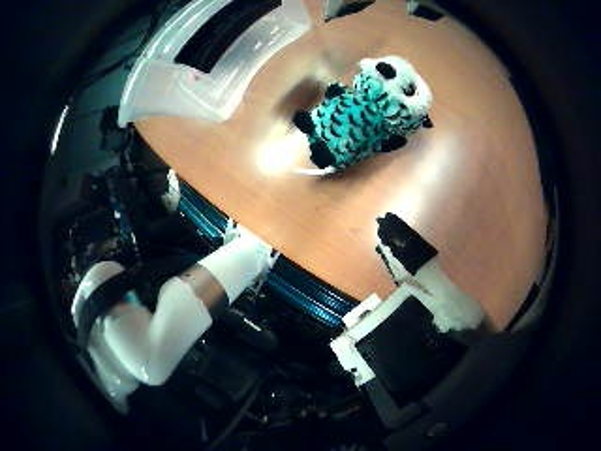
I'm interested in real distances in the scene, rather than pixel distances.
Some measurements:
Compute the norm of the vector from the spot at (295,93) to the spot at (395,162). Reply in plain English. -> My estimate is 16.4 centimeters.
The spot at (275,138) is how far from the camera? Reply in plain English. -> It's roughly 18.7 centimeters from the lens.
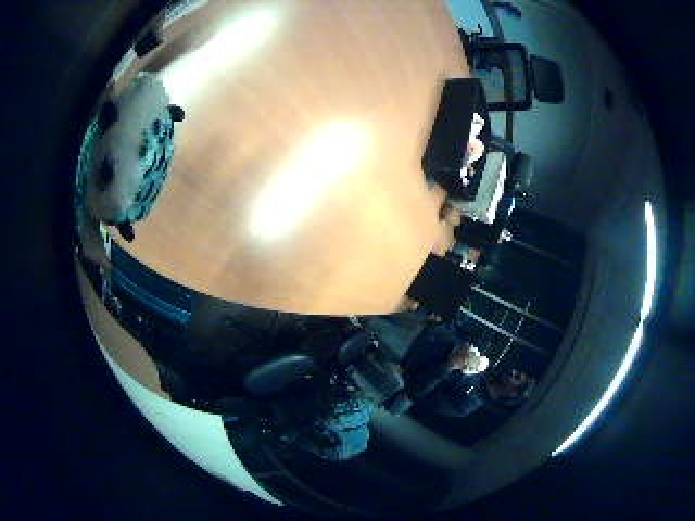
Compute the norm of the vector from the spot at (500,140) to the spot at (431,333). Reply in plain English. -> My estimate is 184.3 centimeters.
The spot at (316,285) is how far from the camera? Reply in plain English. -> It's roughly 37.7 centimeters from the lens.
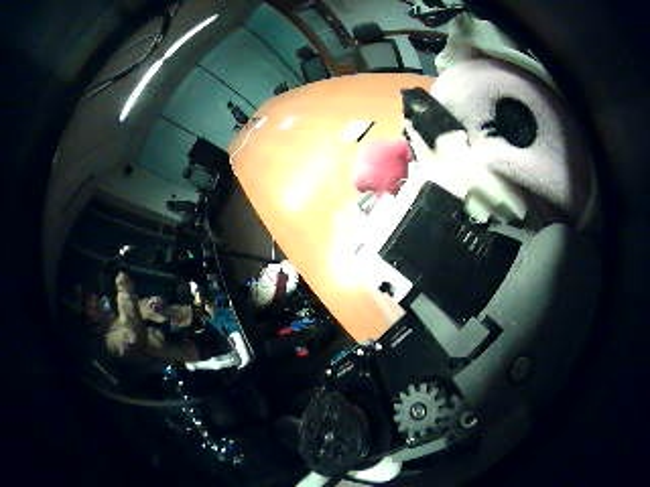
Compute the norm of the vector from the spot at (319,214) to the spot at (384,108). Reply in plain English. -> My estimate is 70.5 centimeters.
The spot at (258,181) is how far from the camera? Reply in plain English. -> It's roughly 106.9 centimeters from the lens.
